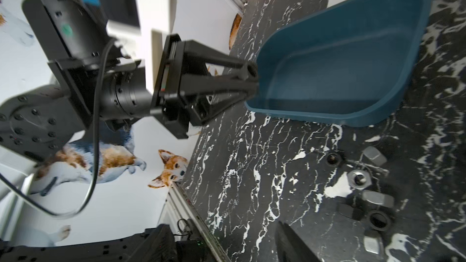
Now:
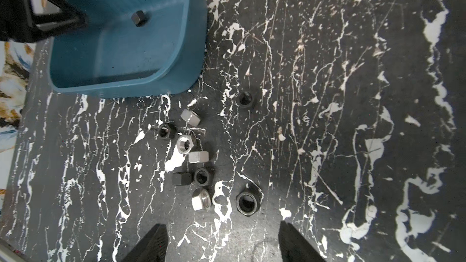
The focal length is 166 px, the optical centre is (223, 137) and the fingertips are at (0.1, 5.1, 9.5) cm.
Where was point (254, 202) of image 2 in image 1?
out of view
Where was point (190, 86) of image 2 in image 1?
[375, 123]
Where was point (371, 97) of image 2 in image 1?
out of view
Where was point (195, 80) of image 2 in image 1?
[385, 117]
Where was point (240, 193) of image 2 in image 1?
out of view
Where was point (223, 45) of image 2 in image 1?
[438, 82]
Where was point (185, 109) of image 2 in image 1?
[369, 146]
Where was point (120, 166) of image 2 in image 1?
[276, 174]
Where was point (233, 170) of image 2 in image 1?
[430, 231]
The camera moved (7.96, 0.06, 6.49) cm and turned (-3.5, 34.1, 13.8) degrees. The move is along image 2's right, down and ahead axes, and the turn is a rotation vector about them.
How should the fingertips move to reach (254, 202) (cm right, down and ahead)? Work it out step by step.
In image 1: out of view, so can't triangulate
Estimated depth ≈ 16.9 cm
Right of the camera ≈ 3.2 cm
Down from the camera ≈ 6.2 cm
Offset = (right, down, depth) − fingertips = (3.2, 6.2, 16.9) − (0.1, 5.1, 9.5) = (3.1, 1.1, 7.4) cm
Would closing now pinch that exact spot? no
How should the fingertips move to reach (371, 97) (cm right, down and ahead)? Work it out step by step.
In image 1: out of view, so can't triangulate
Estimated depth ≈ 15.5 cm
Right of the camera ≈ 13.9 cm
Down from the camera ≈ -3.5 cm
Offset = (right, down, depth) − fingertips = (13.9, -3.5, 15.5) − (0.1, 5.1, 9.5) = (13.8, -8.6, 6.0) cm
Would closing now pinch that exact spot? no
